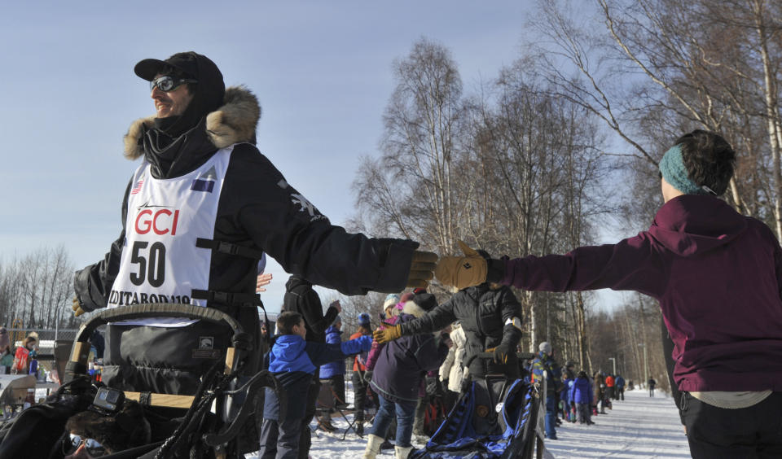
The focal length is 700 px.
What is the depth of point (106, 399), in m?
2.023
